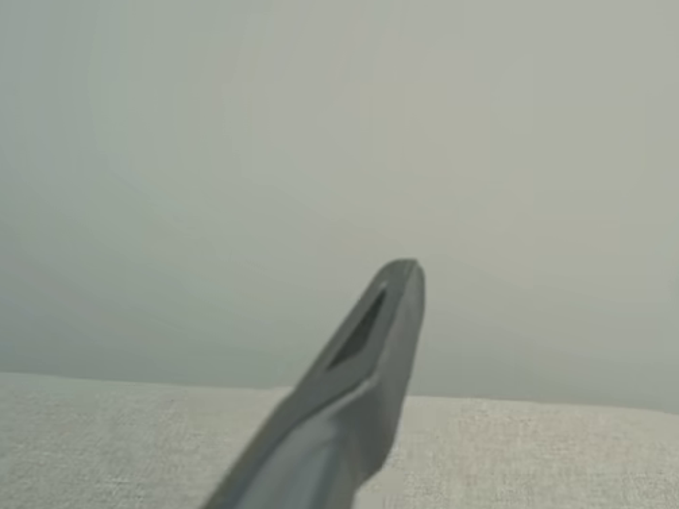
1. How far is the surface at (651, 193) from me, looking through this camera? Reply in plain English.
The camera is separated from the surface at (651, 193) by 0.505 m.
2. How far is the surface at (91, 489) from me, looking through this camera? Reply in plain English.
The camera is separated from the surface at (91, 489) by 0.378 m.
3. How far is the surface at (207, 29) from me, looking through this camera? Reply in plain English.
The camera is separated from the surface at (207, 29) by 0.527 m.
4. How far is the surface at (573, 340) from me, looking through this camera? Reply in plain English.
The camera is separated from the surface at (573, 340) by 0.587 m.
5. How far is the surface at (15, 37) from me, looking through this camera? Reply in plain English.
The camera is separated from the surface at (15, 37) by 0.567 m.
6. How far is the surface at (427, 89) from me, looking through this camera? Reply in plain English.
The camera is separated from the surface at (427, 89) by 0.507 m.
